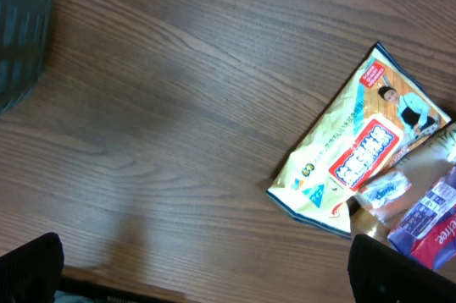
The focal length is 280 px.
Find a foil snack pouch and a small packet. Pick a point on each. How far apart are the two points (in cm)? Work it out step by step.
Foil snack pouch: at (382, 117), depth: about 32.9 cm
Small packet: at (390, 185), depth: about 32.4 cm
Gap in the image plane: about 8.2 cm
Depth gap = 32.9 - 32.4 = 0.5 cm
Total distance = sqrt(gap in the image plane^2 + depth gap^2) = sqrt(8.2^2 + 0.5^2) = 8.2 cm
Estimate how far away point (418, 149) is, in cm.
36.8
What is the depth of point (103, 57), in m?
0.30
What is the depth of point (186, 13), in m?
0.30
